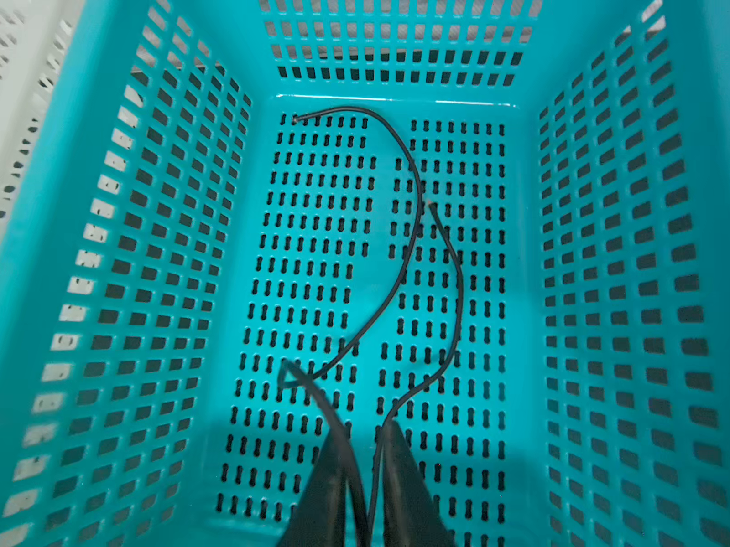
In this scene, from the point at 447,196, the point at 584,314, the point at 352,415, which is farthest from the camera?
the point at 447,196

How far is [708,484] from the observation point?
0.105 m

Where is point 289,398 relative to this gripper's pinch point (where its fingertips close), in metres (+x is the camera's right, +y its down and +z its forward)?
(-0.045, 0.025, 0.097)

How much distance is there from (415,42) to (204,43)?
0.127 meters

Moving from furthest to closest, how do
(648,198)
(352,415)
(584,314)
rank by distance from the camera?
(352,415), (584,314), (648,198)

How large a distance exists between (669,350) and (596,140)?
100 mm

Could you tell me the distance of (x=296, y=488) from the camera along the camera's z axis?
70mm

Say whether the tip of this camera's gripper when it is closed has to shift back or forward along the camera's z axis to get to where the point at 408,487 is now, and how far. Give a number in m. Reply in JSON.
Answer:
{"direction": "back", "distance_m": 0.027}

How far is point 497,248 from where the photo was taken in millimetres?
202

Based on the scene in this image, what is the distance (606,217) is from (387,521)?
0.154 m

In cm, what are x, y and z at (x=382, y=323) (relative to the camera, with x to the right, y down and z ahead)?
(1.1, 3.0, 19.8)

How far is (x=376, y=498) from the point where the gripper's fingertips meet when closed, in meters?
0.098

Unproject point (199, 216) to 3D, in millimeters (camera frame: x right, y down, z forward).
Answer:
(-97, -32, 178)

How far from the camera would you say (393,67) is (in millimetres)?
205

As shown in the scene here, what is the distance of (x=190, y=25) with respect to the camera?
0.164 m

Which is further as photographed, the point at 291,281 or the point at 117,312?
the point at 291,281

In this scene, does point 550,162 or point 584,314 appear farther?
point 550,162

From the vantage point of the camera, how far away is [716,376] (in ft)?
0.331

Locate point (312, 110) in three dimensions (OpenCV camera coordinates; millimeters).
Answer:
(-40, -116, 230)

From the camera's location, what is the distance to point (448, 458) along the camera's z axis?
182 mm

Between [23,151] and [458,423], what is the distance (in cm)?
24.4

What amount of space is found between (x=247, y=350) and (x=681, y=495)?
20.7 centimetres

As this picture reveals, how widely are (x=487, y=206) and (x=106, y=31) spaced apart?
8.58 inches

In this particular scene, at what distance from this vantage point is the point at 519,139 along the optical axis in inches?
8.42

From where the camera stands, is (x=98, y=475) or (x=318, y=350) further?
(x=318, y=350)

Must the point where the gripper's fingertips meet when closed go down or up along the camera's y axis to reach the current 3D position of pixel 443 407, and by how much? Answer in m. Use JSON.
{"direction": "down", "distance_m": 0.028}

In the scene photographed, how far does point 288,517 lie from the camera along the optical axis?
0.063 meters
